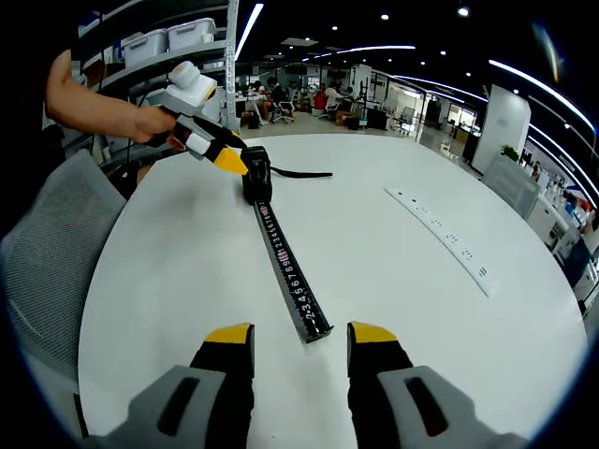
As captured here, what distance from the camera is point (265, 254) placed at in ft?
0.784

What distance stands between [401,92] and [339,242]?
21.638 feet

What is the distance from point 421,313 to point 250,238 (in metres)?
0.234

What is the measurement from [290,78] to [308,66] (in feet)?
2.232

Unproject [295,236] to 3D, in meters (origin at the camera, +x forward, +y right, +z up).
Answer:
(0.266, -0.011, -0.007)

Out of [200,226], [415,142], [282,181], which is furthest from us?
[415,142]

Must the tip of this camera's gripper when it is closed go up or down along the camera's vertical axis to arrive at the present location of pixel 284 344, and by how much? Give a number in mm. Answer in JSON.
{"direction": "down", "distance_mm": 42}

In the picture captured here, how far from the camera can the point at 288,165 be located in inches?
17.62

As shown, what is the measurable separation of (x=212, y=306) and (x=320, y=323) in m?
0.111

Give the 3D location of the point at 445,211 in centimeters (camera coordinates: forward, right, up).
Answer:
(34.2, 30.5, 4.1)

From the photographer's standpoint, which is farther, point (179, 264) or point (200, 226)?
point (200, 226)

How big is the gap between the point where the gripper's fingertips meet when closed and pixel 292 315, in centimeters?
5.9

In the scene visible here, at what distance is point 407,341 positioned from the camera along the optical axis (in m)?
0.157

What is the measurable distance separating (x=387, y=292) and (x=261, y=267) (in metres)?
0.148

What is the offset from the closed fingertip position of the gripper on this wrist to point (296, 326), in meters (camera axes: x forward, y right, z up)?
(0.047, -0.011, -0.029)

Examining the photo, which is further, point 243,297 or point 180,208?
point 180,208

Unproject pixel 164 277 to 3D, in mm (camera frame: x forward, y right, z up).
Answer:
(198, -173, -58)

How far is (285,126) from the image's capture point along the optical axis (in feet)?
12.277

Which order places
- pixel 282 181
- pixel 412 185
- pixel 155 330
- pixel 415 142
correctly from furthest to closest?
1. pixel 415 142
2. pixel 412 185
3. pixel 282 181
4. pixel 155 330

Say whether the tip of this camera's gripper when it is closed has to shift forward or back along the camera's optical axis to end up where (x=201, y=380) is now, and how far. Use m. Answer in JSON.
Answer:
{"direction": "back", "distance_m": 0.076}

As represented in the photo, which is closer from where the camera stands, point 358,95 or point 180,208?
point 180,208

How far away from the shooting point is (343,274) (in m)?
0.222

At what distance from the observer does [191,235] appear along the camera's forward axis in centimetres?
25.8

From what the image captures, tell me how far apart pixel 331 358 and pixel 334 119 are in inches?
204.28

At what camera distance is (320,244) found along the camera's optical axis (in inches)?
10.11

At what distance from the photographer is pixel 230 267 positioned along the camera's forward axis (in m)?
0.220

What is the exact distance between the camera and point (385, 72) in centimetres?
416.2
